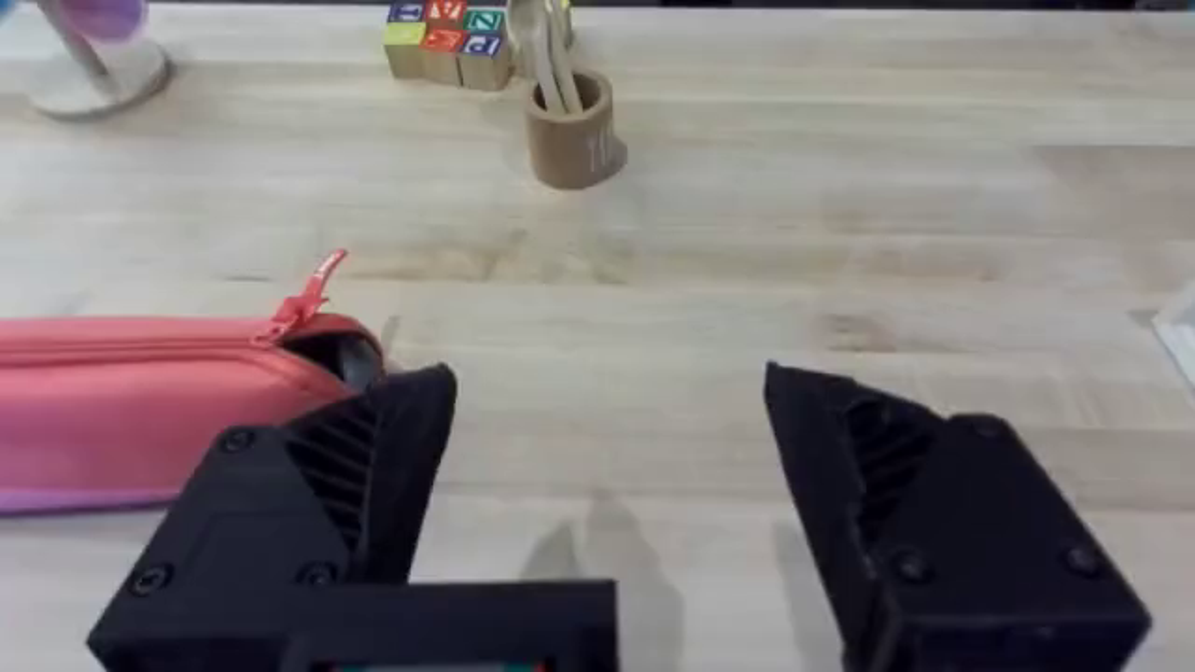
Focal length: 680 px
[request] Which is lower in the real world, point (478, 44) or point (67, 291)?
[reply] point (67, 291)
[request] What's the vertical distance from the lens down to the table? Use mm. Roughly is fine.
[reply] 328
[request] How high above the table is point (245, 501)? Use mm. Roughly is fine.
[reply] 234
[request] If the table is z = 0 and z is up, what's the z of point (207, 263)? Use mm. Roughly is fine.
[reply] 0
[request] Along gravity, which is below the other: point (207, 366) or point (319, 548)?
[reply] point (207, 366)
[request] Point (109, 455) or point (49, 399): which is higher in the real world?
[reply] point (49, 399)
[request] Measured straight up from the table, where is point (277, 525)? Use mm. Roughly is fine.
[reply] 236
